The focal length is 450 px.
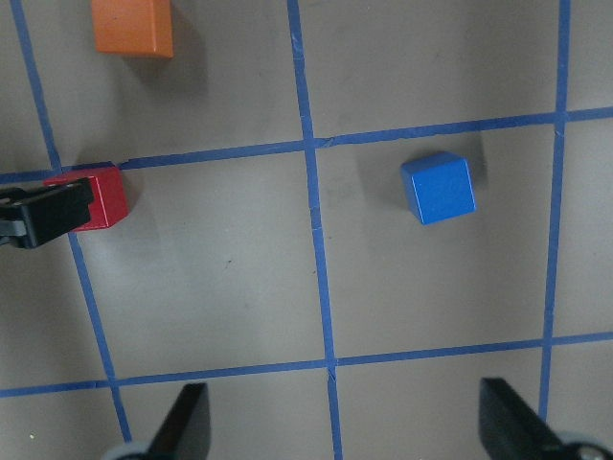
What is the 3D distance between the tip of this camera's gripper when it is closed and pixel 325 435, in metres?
0.401

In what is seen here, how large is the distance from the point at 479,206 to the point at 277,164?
20.3 cm

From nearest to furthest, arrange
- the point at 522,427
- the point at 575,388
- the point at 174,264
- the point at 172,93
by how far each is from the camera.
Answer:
the point at 522,427 → the point at 172,93 → the point at 174,264 → the point at 575,388

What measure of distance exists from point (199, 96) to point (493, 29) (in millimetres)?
270

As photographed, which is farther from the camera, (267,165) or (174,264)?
(174,264)

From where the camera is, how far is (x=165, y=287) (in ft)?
1.523

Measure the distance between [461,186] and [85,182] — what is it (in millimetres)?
319

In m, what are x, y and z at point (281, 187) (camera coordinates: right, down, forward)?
(-0.027, -0.042, 0.434)

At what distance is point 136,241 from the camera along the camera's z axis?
0.450 m

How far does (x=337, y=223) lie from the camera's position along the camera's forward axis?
1.459 ft

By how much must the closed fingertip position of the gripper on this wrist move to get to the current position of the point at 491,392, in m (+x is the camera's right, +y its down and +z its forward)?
(0.044, -0.008, -0.025)

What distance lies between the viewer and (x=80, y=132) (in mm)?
419

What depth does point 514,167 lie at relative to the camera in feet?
1.405

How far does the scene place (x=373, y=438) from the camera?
1.703 feet

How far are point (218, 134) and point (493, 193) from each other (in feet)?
0.890

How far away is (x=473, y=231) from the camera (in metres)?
0.447

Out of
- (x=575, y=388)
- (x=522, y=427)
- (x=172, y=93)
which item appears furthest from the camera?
(x=575, y=388)

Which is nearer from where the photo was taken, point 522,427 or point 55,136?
point 522,427

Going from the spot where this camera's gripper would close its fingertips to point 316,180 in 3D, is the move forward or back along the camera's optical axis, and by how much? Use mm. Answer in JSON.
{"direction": "forward", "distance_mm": 272}

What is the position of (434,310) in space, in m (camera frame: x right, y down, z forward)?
(0.133, 0.085, 0.472)

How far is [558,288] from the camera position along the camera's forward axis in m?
0.465

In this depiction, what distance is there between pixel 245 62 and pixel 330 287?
23.3 cm

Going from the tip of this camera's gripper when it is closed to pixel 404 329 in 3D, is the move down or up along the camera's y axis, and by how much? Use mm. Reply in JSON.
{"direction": "down", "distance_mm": 49}

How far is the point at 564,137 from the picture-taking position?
0.420 meters

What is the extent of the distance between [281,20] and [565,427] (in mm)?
540

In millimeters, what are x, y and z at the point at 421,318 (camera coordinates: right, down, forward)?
(121, 94, 475)

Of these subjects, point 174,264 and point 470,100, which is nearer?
point 470,100
